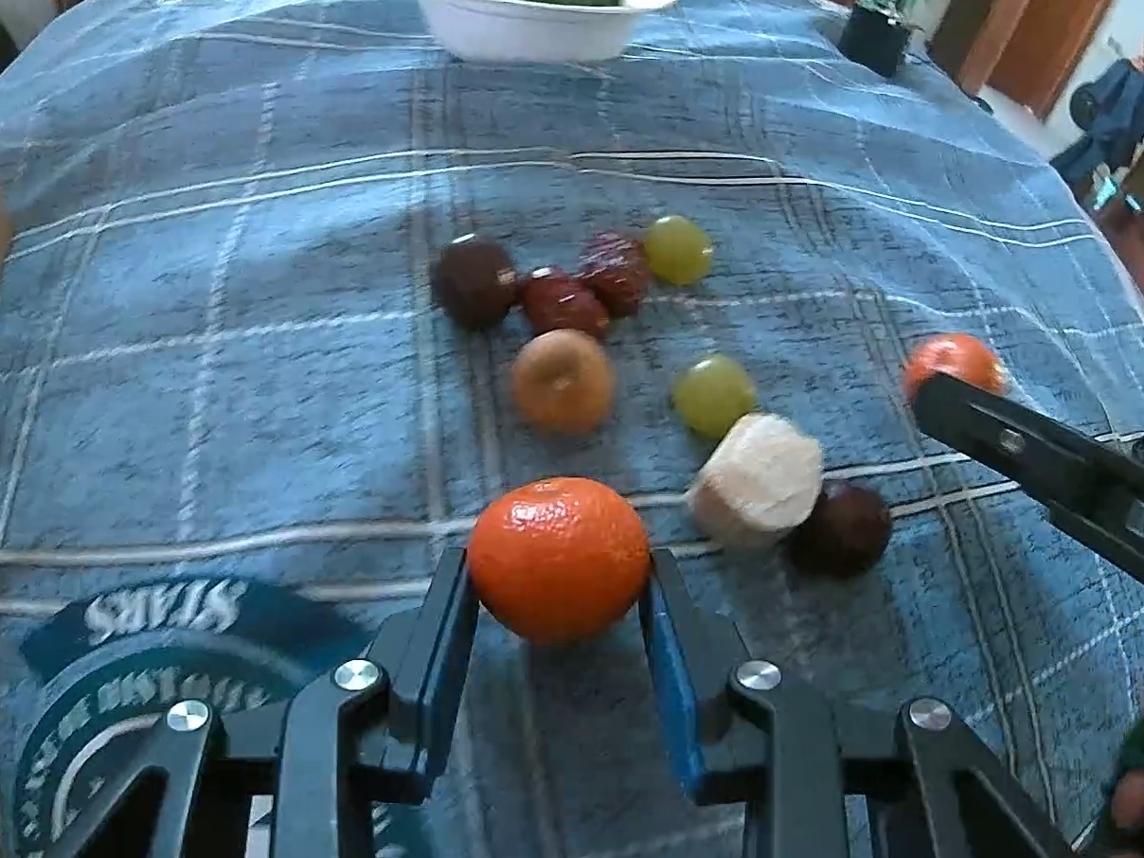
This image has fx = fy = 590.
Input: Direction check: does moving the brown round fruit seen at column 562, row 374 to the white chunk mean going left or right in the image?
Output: right
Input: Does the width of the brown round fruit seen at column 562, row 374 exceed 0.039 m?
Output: no
